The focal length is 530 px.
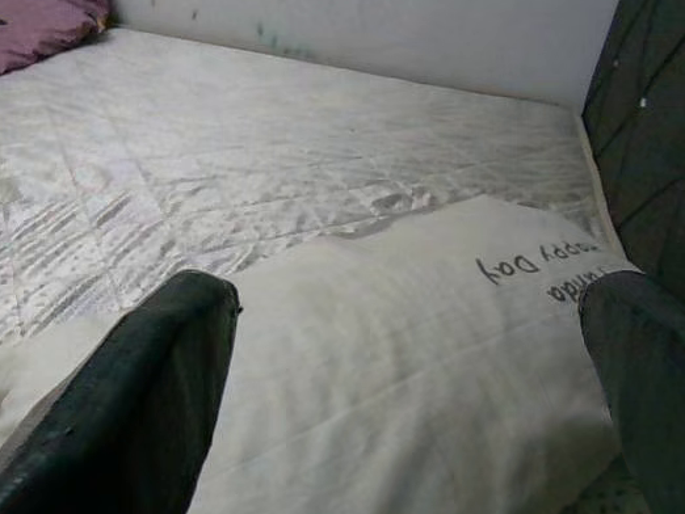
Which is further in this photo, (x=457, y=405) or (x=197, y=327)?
(x=457, y=405)

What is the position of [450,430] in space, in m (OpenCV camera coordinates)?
(0.065, 0.104, 0.318)

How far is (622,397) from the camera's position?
0.09m

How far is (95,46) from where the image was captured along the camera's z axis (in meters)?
1.33

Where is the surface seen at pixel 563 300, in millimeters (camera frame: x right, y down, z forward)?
(174, 35, 411)

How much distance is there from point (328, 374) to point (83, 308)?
0.38 m

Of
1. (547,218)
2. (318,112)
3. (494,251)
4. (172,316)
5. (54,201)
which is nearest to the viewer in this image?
(172,316)

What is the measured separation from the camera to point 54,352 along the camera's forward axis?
15.39 inches

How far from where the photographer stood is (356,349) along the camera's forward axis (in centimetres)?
34.7

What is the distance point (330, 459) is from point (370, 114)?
90.7 cm

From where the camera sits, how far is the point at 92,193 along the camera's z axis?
0.79 m

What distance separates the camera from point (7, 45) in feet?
3.90

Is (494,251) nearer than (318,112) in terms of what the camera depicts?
Yes

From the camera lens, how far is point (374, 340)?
0.35 m

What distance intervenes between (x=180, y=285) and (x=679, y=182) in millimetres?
689

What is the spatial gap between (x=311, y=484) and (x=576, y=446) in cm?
18.8

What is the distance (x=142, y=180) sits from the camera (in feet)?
2.72

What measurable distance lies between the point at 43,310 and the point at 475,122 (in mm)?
863

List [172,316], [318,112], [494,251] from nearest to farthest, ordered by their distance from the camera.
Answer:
[172,316]
[494,251]
[318,112]

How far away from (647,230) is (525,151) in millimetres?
374

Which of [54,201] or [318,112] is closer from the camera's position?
[54,201]

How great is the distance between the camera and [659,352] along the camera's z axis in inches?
2.98

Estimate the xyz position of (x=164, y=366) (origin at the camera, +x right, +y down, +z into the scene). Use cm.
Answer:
(-2.3, 1.4, 7.0)
